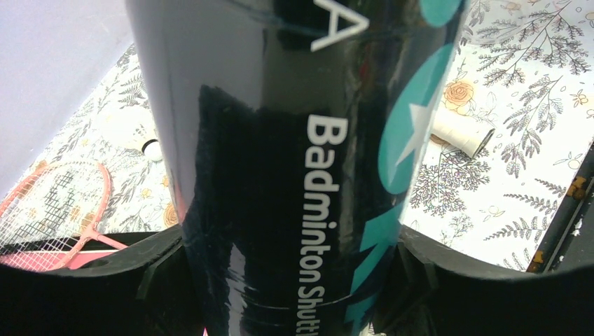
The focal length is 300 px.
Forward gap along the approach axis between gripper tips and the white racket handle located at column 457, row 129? about 12.1 centimeters
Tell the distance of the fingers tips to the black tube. about 10.3 centimeters
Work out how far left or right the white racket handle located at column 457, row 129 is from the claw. 14.5 centimeters right
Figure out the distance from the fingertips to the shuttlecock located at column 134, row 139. about 36.5 centimeters
